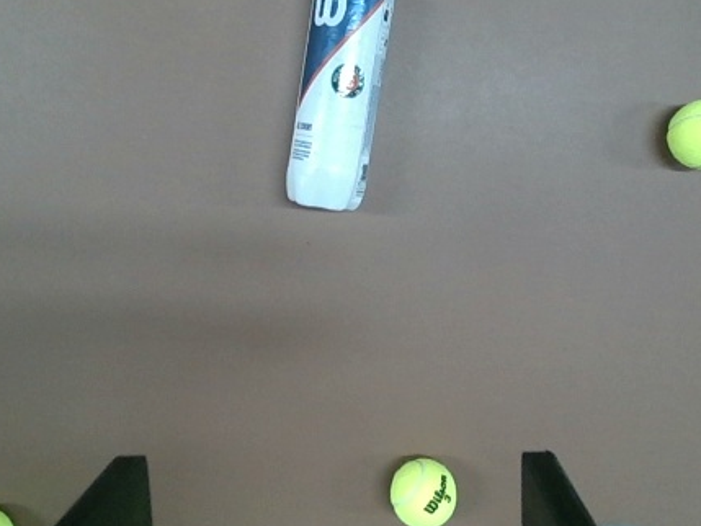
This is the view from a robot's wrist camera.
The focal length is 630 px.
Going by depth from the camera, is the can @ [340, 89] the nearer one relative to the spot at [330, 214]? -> Yes
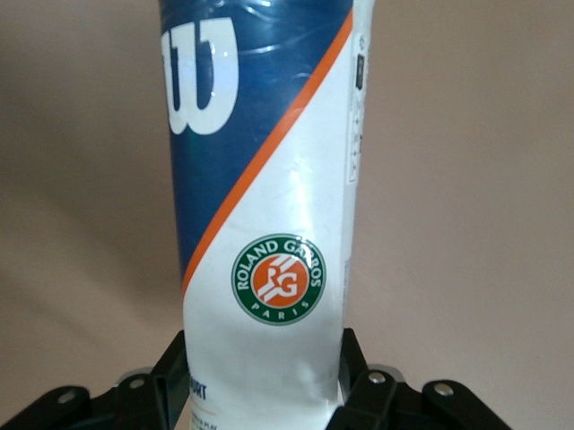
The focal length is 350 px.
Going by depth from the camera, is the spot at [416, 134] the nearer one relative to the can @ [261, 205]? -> No
